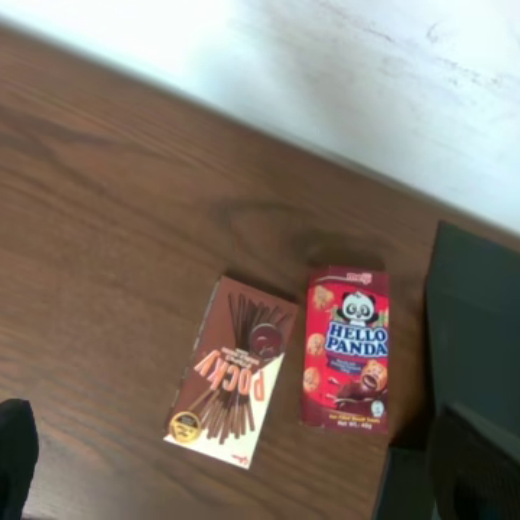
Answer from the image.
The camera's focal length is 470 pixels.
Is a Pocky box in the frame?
Yes
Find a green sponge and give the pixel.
This image doesn't seem to have a green sponge in it.
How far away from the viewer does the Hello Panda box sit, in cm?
The Hello Panda box has a depth from the camera of 41.2cm.
